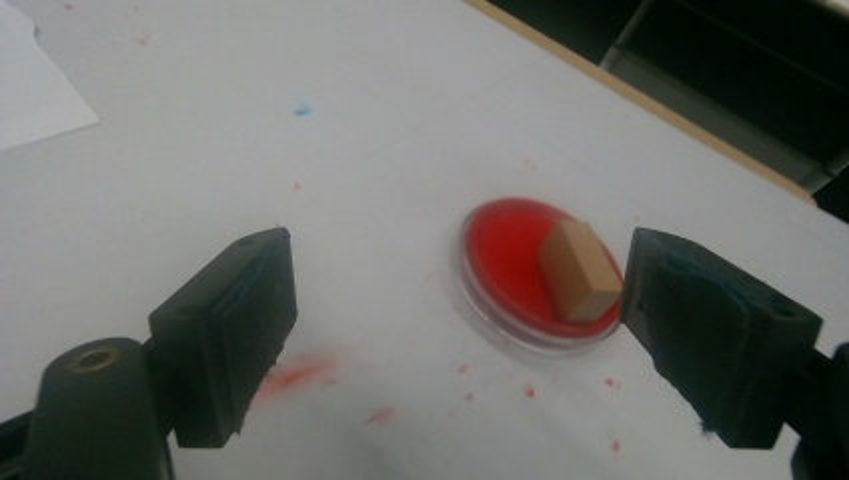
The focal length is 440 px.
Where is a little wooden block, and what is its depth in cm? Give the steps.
Pixel: (579, 271)
Opposite edges: (554, 224), (600, 315)
Size in pixels = sqrt((600 - 554)^2 + (315 - 224)^2) = 102 px
True size ≈ 3.9 cm
Distance = focal length * true size / size in pixels = 440 * 3.9 / 102 = 16.8 cm
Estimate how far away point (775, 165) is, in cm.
137.4
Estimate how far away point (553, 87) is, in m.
0.356
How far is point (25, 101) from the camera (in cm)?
18.3
